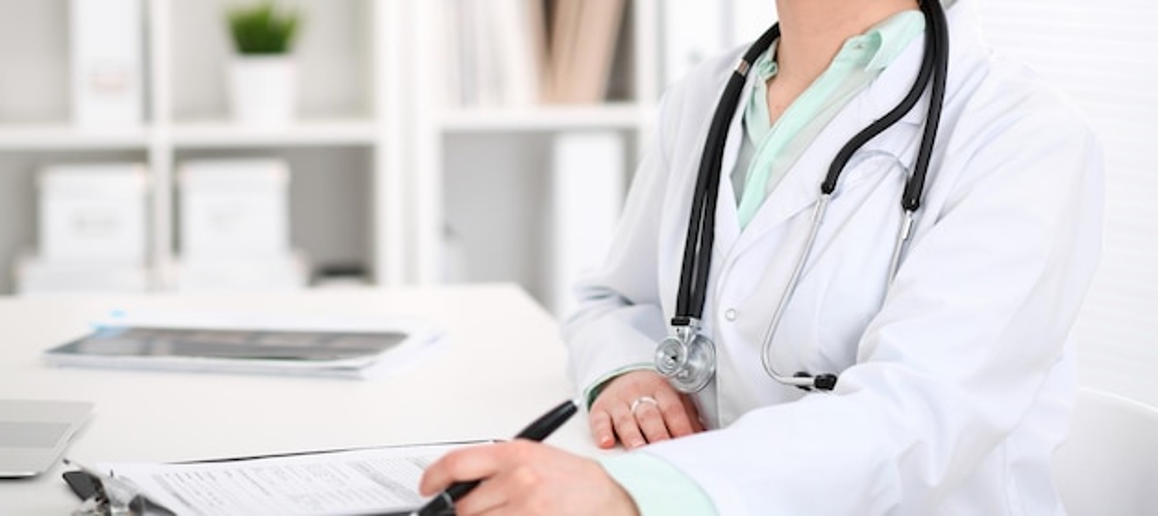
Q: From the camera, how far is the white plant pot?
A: About 443 centimetres
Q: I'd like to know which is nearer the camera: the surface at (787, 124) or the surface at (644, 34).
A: The surface at (787, 124)
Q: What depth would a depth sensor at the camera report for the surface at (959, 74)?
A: About 259 centimetres
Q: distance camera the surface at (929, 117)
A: About 255 centimetres
